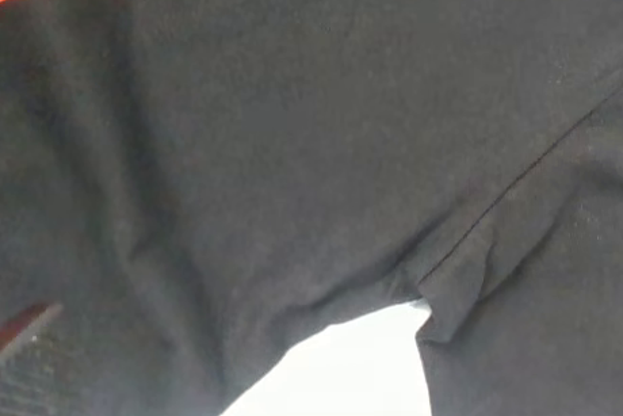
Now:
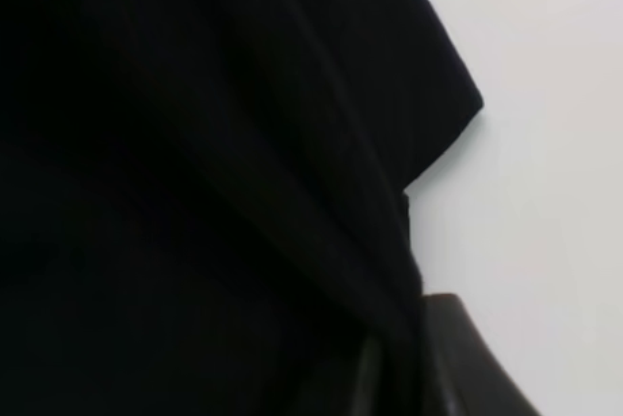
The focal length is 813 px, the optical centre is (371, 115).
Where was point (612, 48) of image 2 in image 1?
out of view
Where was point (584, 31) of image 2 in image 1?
out of view
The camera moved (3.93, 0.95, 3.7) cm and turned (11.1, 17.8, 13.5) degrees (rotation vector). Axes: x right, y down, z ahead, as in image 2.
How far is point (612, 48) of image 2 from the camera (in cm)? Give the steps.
Match in image 1: out of view, so can't triangulate
Depth ≈ 25.3 cm
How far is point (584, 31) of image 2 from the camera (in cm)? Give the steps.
Match in image 1: out of view, so can't triangulate
Depth ≈ 24.7 cm
